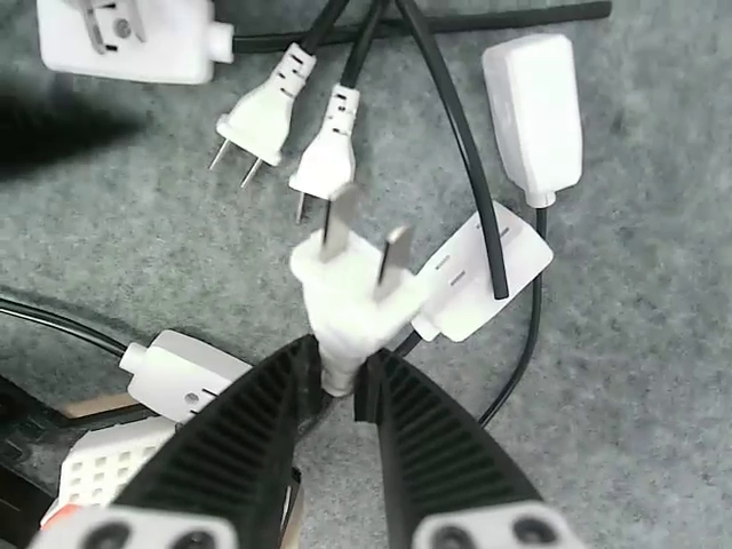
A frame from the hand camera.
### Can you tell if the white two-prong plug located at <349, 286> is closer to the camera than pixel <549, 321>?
Yes

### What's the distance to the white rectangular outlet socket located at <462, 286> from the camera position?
Maybe 19.6 cm.

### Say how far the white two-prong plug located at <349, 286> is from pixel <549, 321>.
About 14.3 cm, straight-line.

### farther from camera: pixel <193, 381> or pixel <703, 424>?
Pixel <703, 424>, by depth.

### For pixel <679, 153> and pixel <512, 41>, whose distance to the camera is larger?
Pixel <679, 153>.

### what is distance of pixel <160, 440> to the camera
Estimated at 22.1 cm.

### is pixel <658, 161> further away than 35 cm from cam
No

